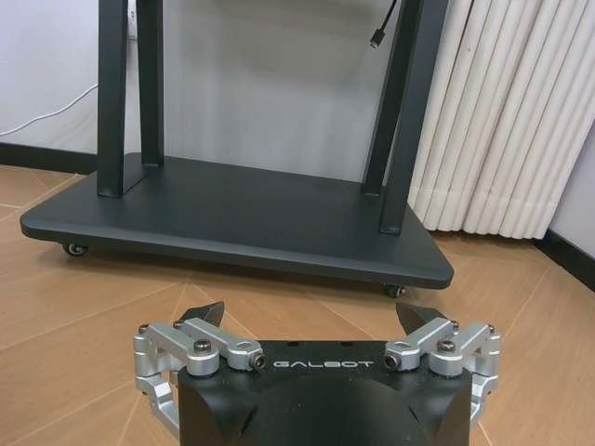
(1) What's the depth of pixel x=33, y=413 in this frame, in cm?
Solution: Approximately 37 centimeters.
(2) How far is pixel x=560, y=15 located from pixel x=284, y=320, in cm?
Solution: It comes to 78 centimeters.
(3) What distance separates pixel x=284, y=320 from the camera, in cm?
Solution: Somewhere near 55 centimeters.
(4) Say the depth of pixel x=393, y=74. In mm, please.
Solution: I'd estimate 751 millimeters.
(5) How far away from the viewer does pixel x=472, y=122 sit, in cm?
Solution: 78 centimeters.
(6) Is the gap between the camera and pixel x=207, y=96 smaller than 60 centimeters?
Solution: Nope
